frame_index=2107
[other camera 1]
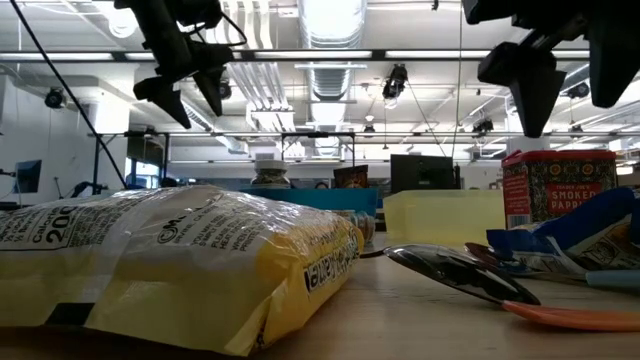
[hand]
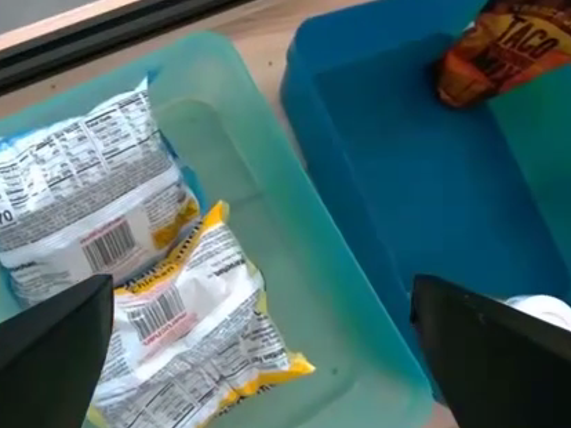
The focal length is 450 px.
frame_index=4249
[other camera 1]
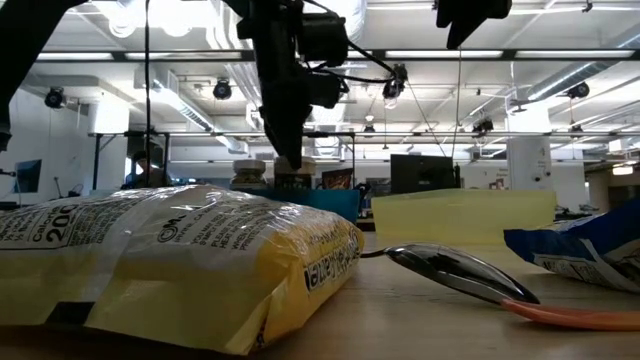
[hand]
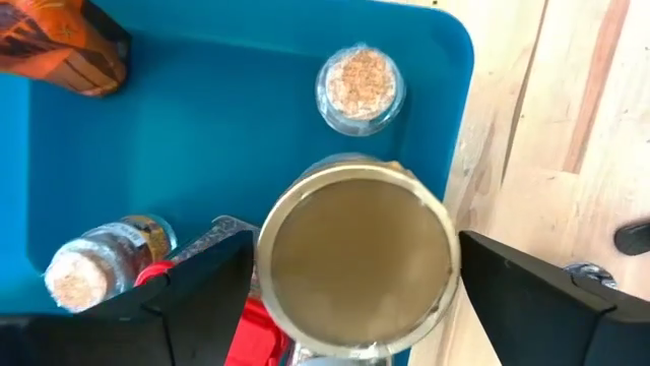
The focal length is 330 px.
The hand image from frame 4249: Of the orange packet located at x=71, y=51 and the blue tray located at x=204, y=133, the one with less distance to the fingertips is the blue tray.
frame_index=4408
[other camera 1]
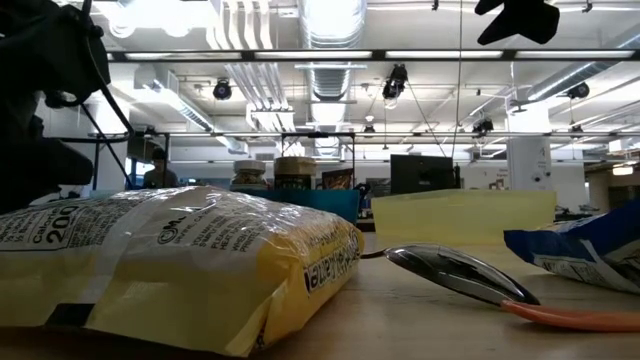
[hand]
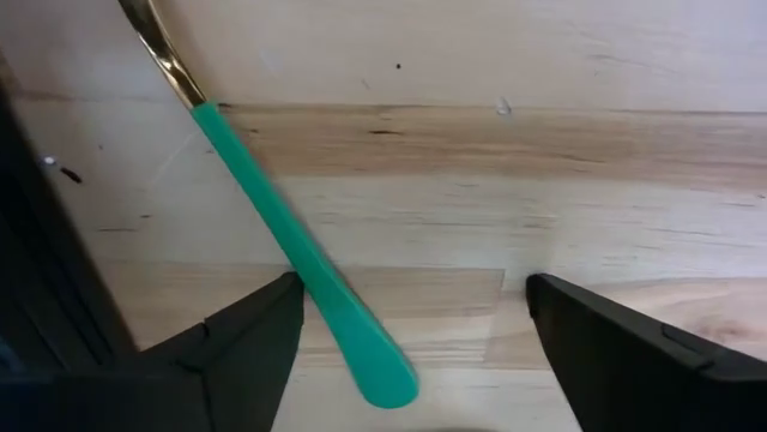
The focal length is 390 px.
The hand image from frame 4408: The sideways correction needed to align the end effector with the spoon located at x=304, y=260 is 1.2 in to the left.
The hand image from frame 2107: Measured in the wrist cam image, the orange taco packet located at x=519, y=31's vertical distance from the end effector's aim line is 2.7 in up.
